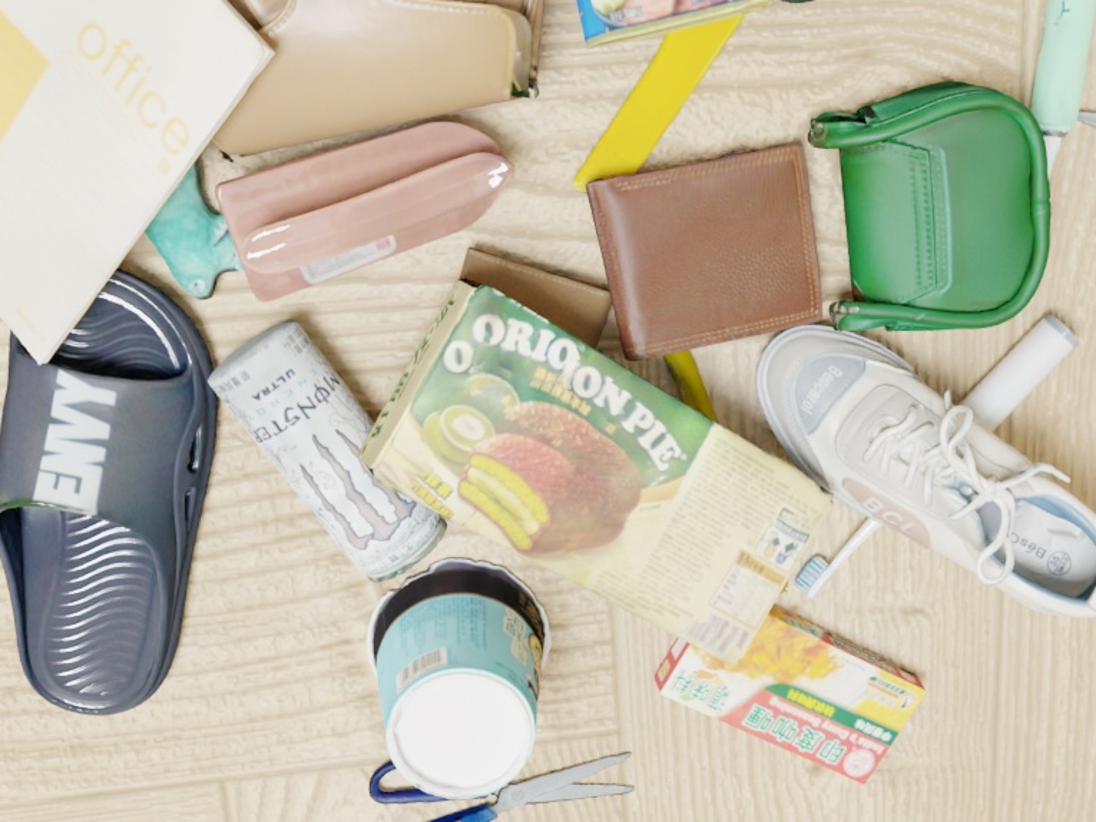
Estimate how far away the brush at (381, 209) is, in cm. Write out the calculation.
Edges: (235, 249), (504, 154)
True span across the view ≈ 14.5 cm
Apparent span = √((504 − 235)² + (249 − 154)²) = 285 px
Focal length ≈ 1310 px
Distance = focal length × true span / apparent span = 1310 × 14.5 / 285 = 66.6 cm
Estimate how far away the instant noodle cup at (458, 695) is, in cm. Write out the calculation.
Edges: (458, 559), (458, 800)
True span across the view ≈ 13.7 cm
Apparent span = 800 − 559 = 241 px
Distance = focal length × true span / apparent span = 1310 × 13.7 / 241 = 74.5 cm
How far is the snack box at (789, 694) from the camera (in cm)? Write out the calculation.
Edges: (675, 641), (896, 739)
True span across the view ≈ 15.2 cm
Apparent span = √((896 − 675)² + (739 − 641)²) = 242 px
Distance = focal length × true span / apparent span = 1310 × 15.2 / 242 = 82.3 cm
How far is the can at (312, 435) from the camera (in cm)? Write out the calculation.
Edges: (245, 342), (419, 562)
True span across the view ≈ 15.4 cm
Apparent span = √((419 − 245)² + (562 − 342)²) = 280 px
Distance = focal length × true span / apparent span = 1310 × 15.4 / 280 = 72.0 cm
